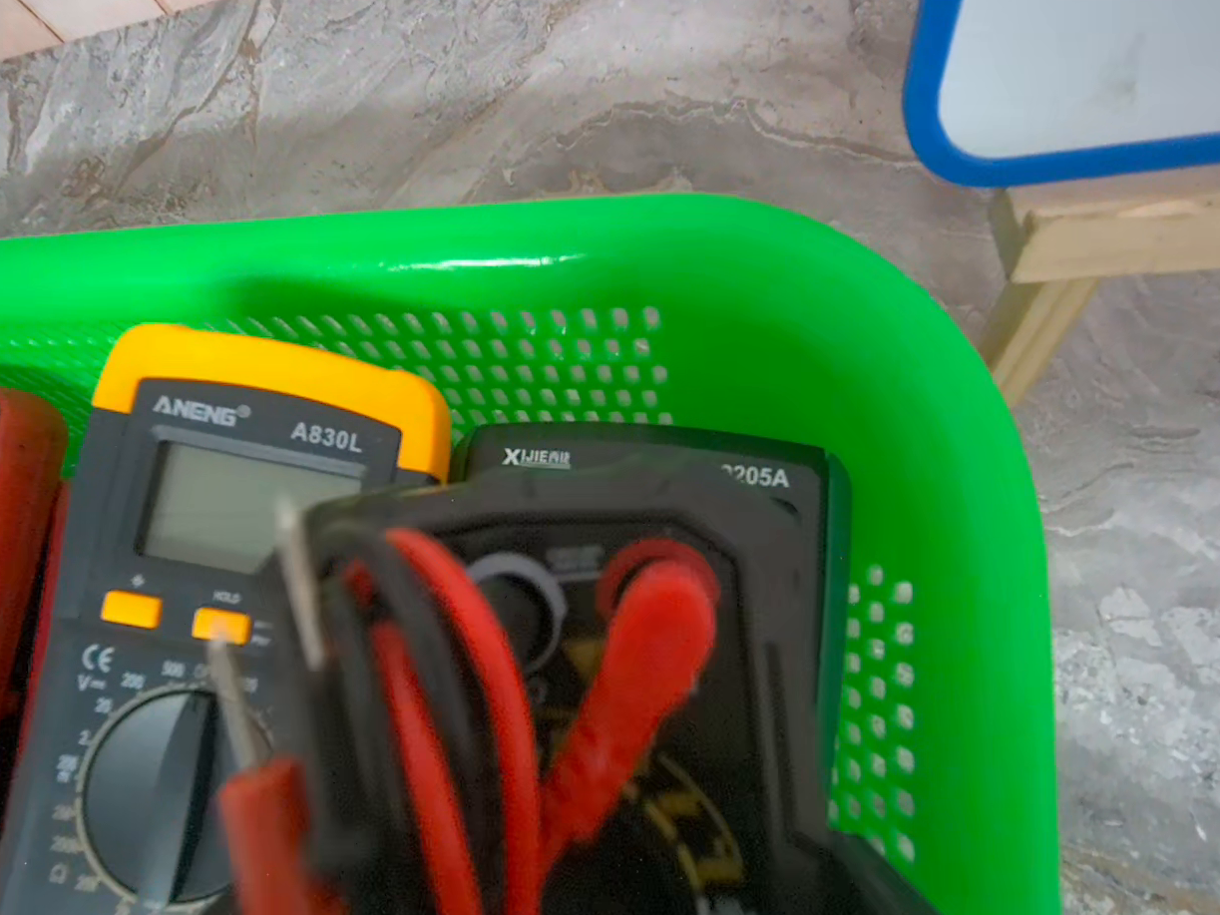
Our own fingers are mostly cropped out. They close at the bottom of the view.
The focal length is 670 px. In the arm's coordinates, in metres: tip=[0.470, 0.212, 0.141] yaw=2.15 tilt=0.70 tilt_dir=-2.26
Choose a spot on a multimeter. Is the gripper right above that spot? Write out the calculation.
Multimeter: at (226, 422)
Where the gripper would land: (669, 747)
Offset right in the picture: about -0.073 m
Offset up in the picture: about 0.069 m
Picture right, in the arm's axes = (cos(yaw), sin(yaw)) = (cos(2.15), sin(2.15)) = (-0.547, 0.837)
Picture up, in the arm's axes = (-sin(yaw), cos(yaw)) = (-0.837, -0.547)
Move = offset right * picture right + offset up * picture up = -0.073 * (-0.547, 0.837) + 0.069 * (-0.837, -0.547) = (-0.018, -0.099) m
Goal = tip + move = (0.470, 0.212) + (-0.018, -0.099) = (0.452, 0.113) m
Length of the move = sqrt((-0.018)^2 + (-0.099)^2) = 0.101 m
Lined up (within 0.02 m)? 0.101 >= 0.02, so no
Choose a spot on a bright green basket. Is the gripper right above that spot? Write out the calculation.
Bright green basket: at (652, 310)
Where the gripper would land: (669, 747)
Offset right in the picture: about 0.007 m (measured parallel to the ground, though from here the point appears left of the landing spot)
Offset up in the picture: about 0.099 m
Picture right, in the arm's axes = (cos(yaw), sin(yaw)) = (cos(2.15), sin(2.15)) = (-0.547, 0.837)
Picture up, in the arm's axes = (-sin(yaw), cos(yaw)) = (-0.837, -0.547)
Move = offset right * picture right + offset up * picture up = 0.007 * (-0.547, 0.837) + 0.099 * (-0.837, -0.547) = (-0.087, -0.048) m
Goal = tip + move = (0.470, 0.212) + (-0.087, -0.048) = (0.383, 0.164) m
Length of the move = sqrt((-0.087)^2 + (-0.048)^2) = 0.099 m
Lined up (within 0.02 m)? 0.099 >= 0.02, so no
